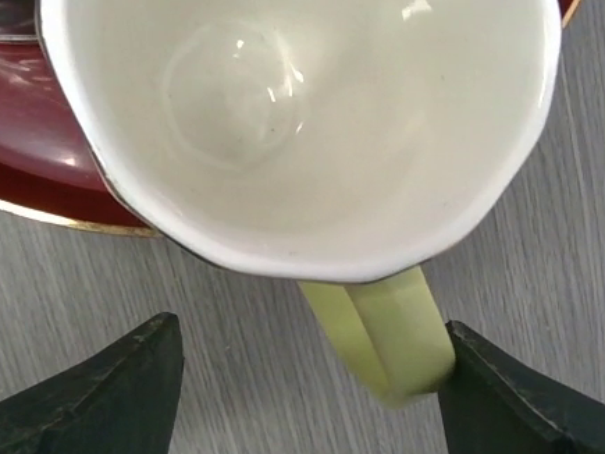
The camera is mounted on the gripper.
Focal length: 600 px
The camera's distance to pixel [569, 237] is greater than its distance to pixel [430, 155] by 13.7 centimetres.
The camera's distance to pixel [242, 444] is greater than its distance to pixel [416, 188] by 11.1 centimetres.
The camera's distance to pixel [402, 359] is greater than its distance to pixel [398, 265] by 2.5 centimetres.
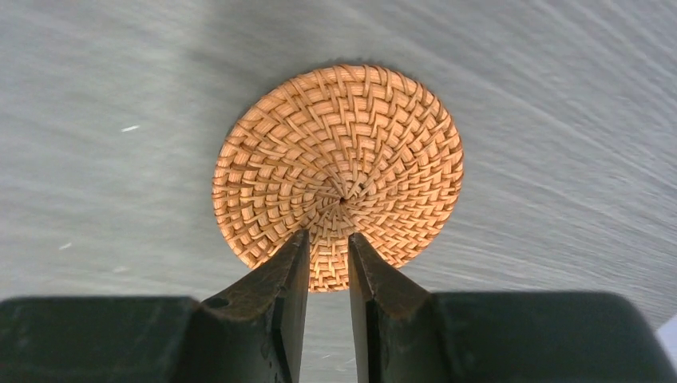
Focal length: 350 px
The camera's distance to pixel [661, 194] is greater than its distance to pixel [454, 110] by 6.1 centimetres.
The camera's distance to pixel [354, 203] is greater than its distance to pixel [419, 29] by 2.7 centimetres.
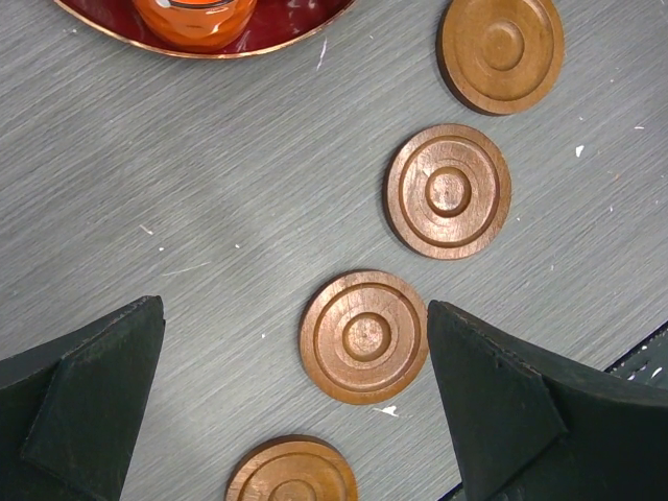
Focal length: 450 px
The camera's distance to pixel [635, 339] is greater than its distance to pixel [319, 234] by 9.0 centimetres.
